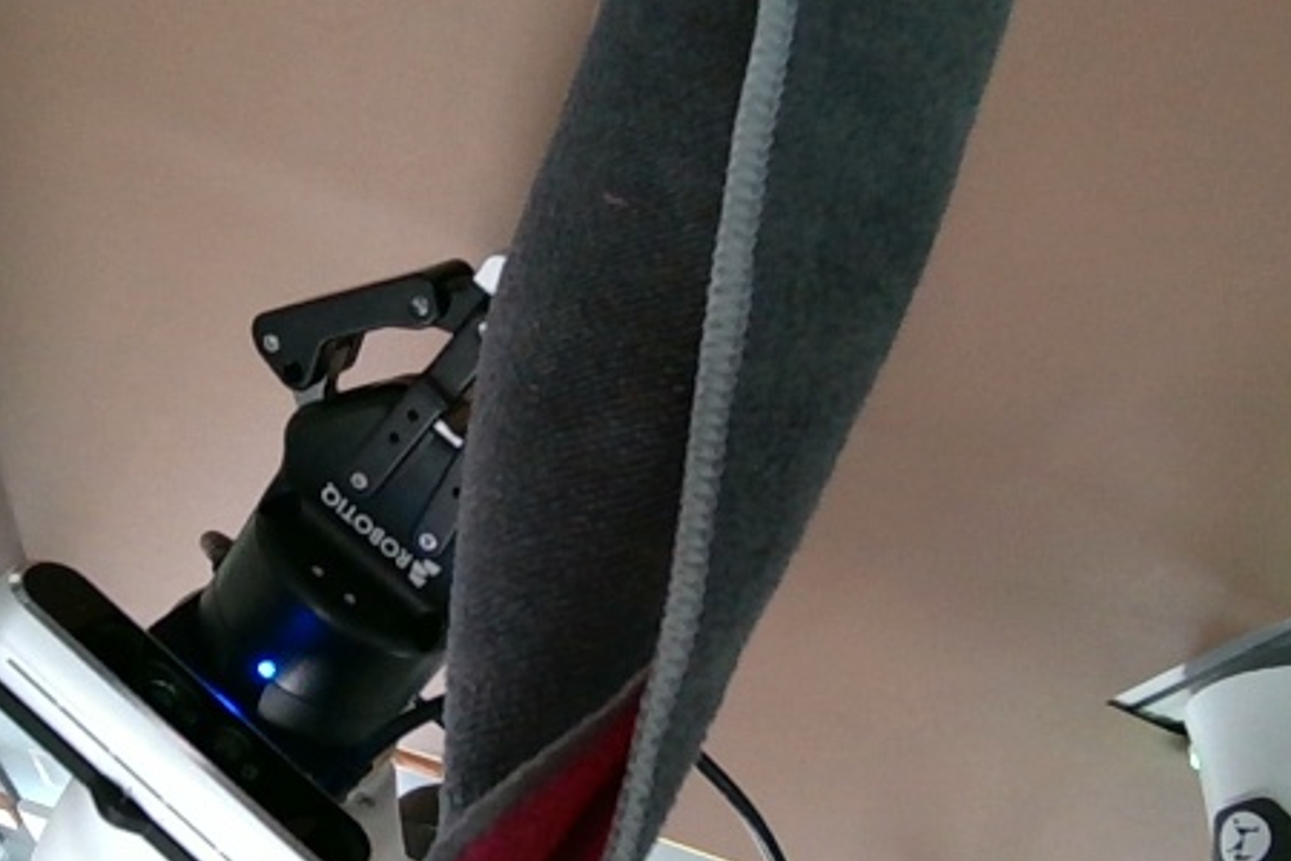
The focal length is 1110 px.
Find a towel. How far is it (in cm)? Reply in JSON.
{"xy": [750, 167], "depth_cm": 17.4}
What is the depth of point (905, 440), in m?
0.63
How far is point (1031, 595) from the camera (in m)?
0.71
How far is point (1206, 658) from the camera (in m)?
0.72
